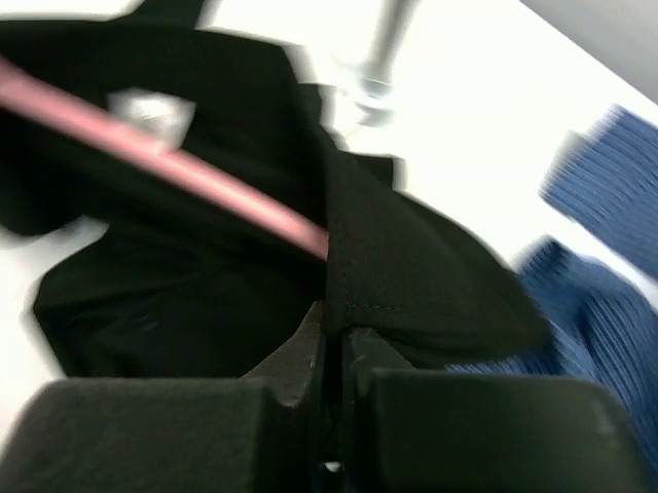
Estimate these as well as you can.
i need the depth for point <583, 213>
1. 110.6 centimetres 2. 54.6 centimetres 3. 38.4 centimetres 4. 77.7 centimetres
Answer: 3.
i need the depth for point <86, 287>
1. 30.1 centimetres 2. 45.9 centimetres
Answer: 1.
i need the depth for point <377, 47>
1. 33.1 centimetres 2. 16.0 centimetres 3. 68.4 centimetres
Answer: 1.
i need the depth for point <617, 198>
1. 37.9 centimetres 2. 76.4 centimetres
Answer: 1.
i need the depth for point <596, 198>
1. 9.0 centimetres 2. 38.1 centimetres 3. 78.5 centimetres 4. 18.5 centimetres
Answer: 2.
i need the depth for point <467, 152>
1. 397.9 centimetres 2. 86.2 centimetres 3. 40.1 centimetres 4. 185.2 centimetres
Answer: 3.
